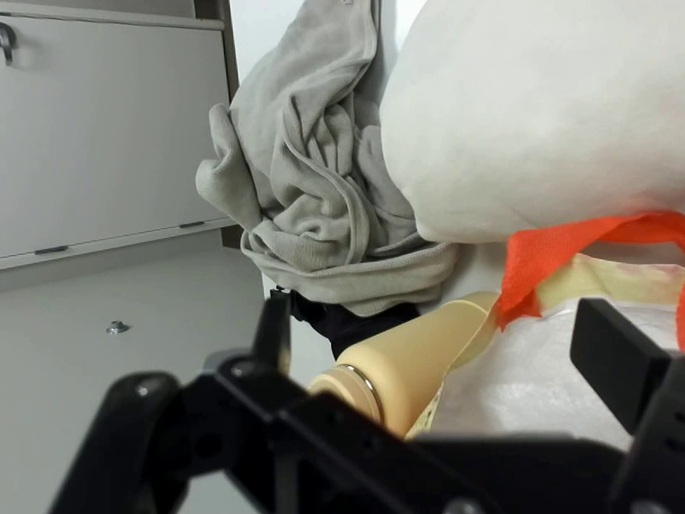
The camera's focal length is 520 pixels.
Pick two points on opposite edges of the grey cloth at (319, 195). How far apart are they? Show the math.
Actual span ≈ 33.3 cm
Edge pixels: (272, 50), (358, 314)
Span in pixels = √((358 − 272)² + (314 − 50)²) = 278 px
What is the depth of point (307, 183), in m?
0.550
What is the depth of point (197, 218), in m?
2.720
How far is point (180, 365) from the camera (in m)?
1.330
